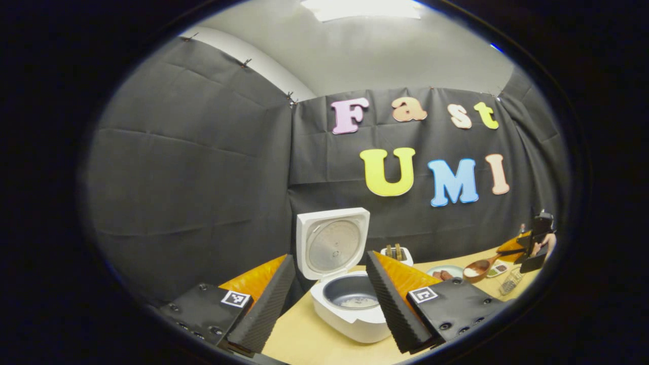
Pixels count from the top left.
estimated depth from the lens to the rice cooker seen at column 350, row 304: 392 millimetres
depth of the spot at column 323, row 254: 467 millimetres
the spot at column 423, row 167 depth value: 880 millimetres
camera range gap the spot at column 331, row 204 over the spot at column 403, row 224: 187 millimetres
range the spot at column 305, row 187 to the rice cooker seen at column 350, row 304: 885 millimetres
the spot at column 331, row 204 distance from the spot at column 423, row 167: 656 millimetres
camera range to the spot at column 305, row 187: 1137 millimetres
